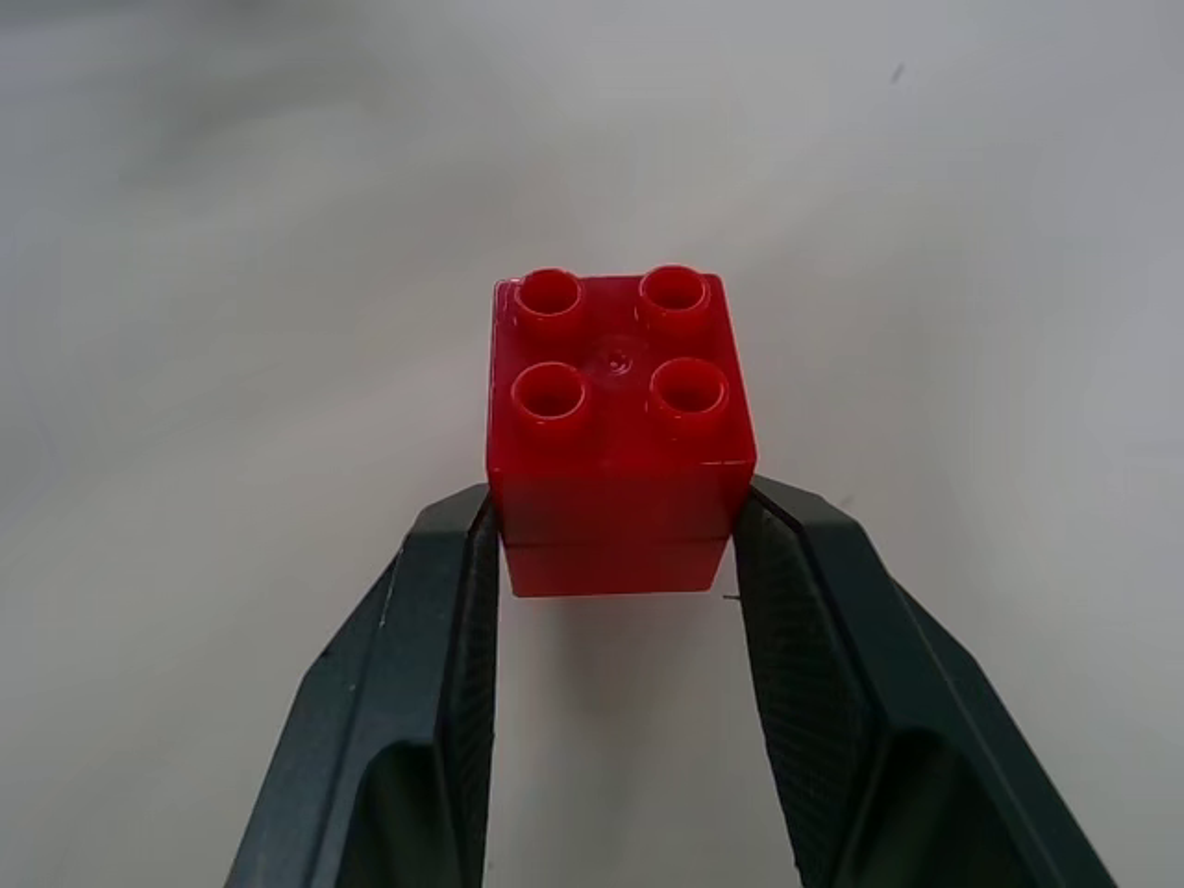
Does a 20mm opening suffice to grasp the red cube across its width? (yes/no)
No.
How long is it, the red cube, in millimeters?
I'd guess 44mm.
